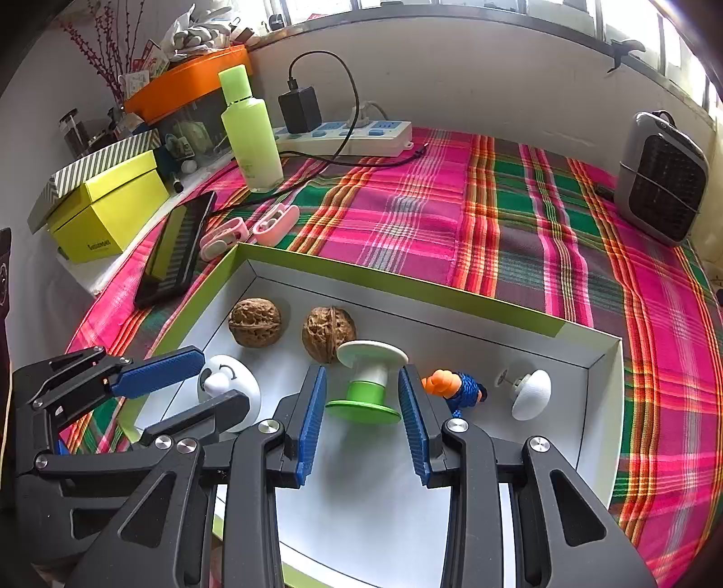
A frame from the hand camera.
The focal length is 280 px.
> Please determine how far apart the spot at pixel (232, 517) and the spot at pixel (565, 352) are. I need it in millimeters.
approximately 158 millimeters
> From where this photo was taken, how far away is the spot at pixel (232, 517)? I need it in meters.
approximately 0.043 meters
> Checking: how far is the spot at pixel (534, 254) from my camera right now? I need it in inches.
approximately 6.9 inches
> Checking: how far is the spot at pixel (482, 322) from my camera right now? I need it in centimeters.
approximately 13.2 centimeters
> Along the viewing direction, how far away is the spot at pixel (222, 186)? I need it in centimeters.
approximately 33.5 centimeters
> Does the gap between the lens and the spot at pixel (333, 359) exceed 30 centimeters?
no
